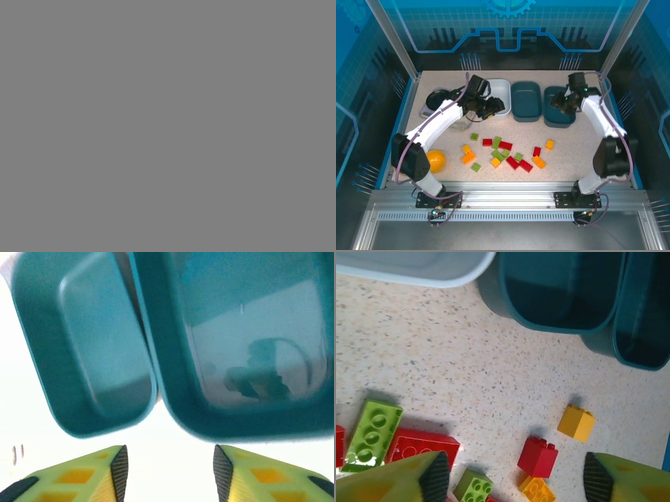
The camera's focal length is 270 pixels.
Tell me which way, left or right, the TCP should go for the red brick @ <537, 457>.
right
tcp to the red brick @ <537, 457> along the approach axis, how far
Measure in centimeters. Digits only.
18.3
